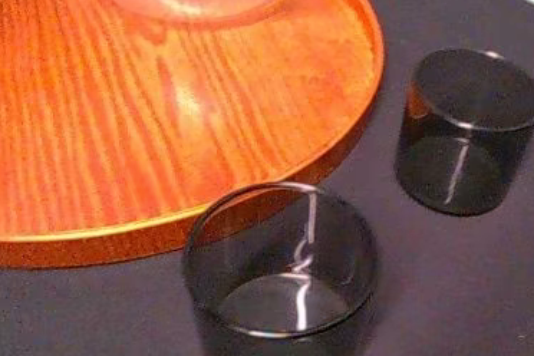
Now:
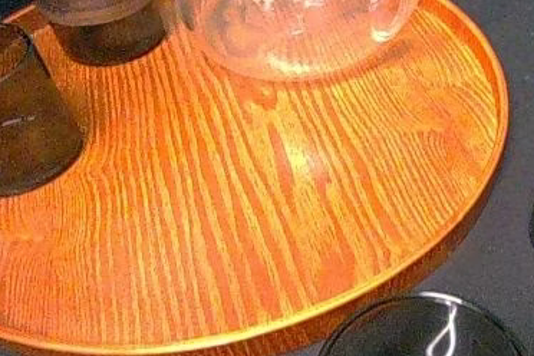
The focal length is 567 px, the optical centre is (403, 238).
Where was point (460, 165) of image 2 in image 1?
[336, 107]
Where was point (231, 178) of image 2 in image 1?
[117, 102]
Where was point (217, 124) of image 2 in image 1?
[104, 52]
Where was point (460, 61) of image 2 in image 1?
[344, 21]
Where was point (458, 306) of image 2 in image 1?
[316, 194]
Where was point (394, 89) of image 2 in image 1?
[281, 39]
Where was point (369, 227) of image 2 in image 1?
[250, 152]
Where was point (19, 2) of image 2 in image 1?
out of view
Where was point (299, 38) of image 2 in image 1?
out of view
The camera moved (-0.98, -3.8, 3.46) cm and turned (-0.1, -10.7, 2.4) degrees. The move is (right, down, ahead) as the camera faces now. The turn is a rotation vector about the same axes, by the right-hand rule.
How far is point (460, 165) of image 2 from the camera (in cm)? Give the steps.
Match in image 1: (336, 107)
Lens distortion: small
Corrected for the turn = (336, 107) rotated by (0.1, 10.7, -2.4) degrees = (437, 107)
Disparity in y = 107 - 165 = -58 px
Pixels from centre = 107 - 238 = -131 px
Depth = (focal length · move down - pixels from centre · move ahead) / disparity = (567 · (-3.8) - (-131) · 3.46) / (-58) = (-2154.6 - (-453.26)) / (-58) = -1701.34 / (-58) = 29.3 cm
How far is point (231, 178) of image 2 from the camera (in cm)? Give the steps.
Match in image 1: (117, 102)
Lens distortion: small
Corrected for the turn = (117, 102) rotated by (0.1, 10.7, -2.4) degrees = (235, 120)
Disparity in y = 120 - 178 = -58 px
Pixels from centre = 120 - 238 = -118 px
Depth = (focal length · move down - pixels from centre · move ahead) / disparity = (567 · (-3.8) - (-118) · 3.46) / (-58) = (-2154.6 - (-408.28)) / (-58) = -1746.32 / (-58) = 30.1 cm
